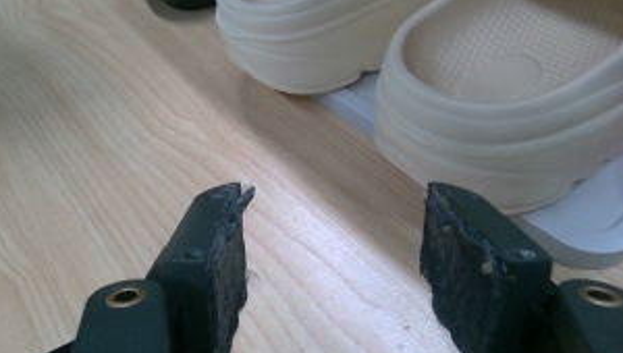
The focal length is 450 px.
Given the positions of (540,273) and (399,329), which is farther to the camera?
(399,329)

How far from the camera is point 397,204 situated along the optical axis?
20.7cm

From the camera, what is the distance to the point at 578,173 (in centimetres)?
17.0

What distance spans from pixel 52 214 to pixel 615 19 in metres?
0.287

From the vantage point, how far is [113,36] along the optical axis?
1.092 feet

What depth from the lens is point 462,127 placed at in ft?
0.499

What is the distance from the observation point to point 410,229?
0.198m

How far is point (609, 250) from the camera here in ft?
0.549

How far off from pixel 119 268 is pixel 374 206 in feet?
0.403

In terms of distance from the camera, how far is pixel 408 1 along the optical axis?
0.228 metres

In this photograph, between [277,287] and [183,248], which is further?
[277,287]

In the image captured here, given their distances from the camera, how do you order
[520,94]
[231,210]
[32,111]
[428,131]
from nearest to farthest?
[231,210], [428,131], [520,94], [32,111]

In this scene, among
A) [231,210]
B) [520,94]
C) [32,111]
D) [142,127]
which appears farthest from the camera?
[32,111]

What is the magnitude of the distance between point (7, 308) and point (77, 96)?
0.147 metres

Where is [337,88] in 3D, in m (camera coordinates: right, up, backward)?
(0.013, 0.046, -0.239)

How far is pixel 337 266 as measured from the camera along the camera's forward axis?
192 mm

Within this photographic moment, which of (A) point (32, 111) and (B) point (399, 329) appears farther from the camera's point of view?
(A) point (32, 111)

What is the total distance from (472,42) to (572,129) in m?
0.065

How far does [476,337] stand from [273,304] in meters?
0.116

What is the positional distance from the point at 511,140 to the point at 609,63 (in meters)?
0.039

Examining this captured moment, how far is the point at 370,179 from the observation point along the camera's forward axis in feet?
0.716

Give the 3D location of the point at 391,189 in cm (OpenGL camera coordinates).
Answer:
(3.7, -0.6, -21.3)

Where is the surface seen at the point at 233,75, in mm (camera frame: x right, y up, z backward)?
(-49, 63, -283)
